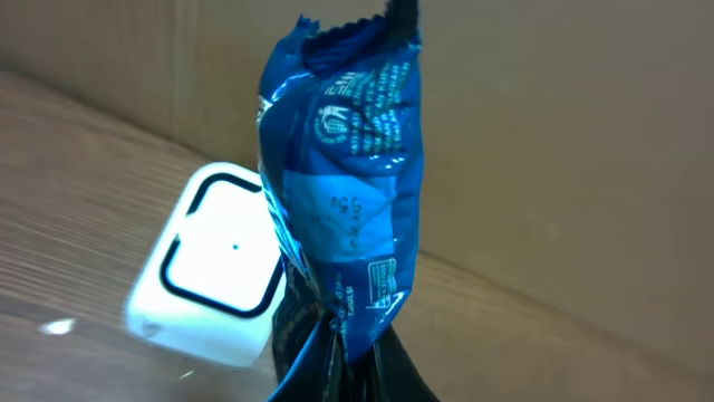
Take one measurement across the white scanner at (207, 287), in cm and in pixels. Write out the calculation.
Real size ≈ 13.7 cm
Endpoints: (186, 352), (247, 170)
Size in the image = sqrt((247 - 186)^2 + (352 - 170)^2) = 192 px
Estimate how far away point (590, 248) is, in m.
0.322
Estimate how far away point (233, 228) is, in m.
0.242
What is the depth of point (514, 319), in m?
0.394
